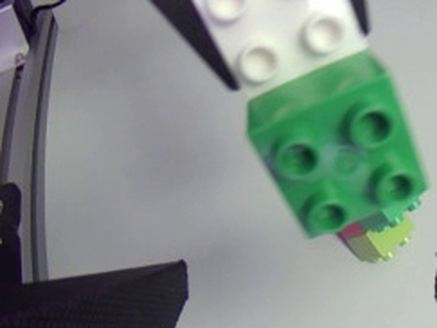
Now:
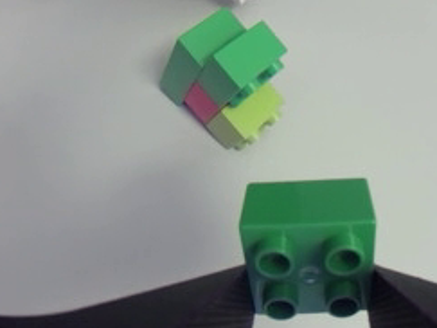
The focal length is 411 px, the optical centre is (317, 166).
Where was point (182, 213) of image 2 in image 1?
[322, 312]
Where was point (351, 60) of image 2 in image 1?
out of view
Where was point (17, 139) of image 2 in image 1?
[170, 230]
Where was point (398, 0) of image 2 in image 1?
out of view
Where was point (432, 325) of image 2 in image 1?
on the gripper
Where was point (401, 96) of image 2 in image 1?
out of view
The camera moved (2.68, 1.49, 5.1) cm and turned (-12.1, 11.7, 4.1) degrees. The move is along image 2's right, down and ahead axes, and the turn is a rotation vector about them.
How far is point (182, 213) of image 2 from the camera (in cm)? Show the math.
Same point in image 1: (322, 312)
Lens distortion: too large to triangulate
Depth by eye ~ 20.6 cm
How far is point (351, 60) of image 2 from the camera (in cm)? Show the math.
Same point in image 1: out of view, so can't triangulate
Depth by eye ~ 27.4 cm
